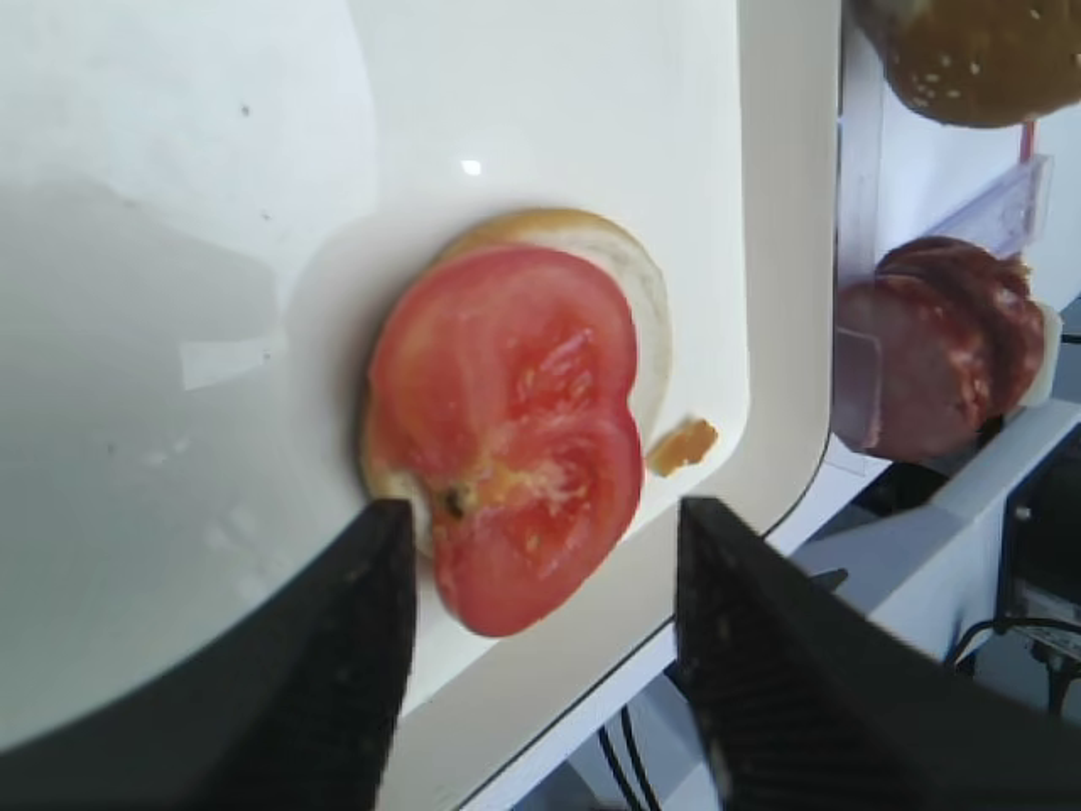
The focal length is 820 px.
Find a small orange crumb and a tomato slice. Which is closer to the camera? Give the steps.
Small orange crumb: pixel (683, 445), depth ≈ 24.7 cm
Tomato slice: pixel (507, 433), depth ≈ 16.2 cm
Compare the depths: 16.2 < 24.7
Closer: tomato slice
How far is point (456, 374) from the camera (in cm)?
15.3
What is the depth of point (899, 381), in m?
0.25
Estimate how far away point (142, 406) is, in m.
0.14
